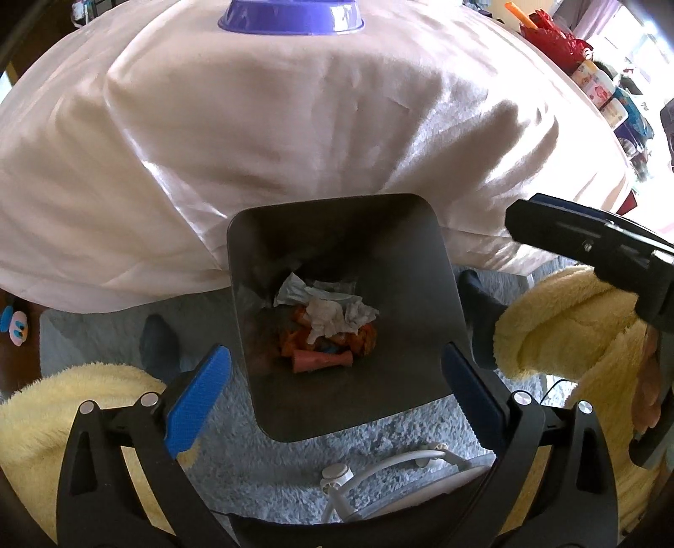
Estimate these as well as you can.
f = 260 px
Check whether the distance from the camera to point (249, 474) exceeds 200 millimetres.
Yep.
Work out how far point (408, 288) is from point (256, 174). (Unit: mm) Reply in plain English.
Taking depth into account, point (408, 288) and point (256, 174) are 209 millimetres apart.
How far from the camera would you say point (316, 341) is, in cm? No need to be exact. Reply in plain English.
Measured from the camera, point (316, 341) is 37 centimetres away.
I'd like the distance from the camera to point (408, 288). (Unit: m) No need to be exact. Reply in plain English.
The distance between the lens and point (408, 288) is 0.29 metres.
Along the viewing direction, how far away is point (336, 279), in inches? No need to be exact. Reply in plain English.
From where the picture was taken, point (336, 279) is about 16 inches away.
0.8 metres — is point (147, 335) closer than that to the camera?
Yep.
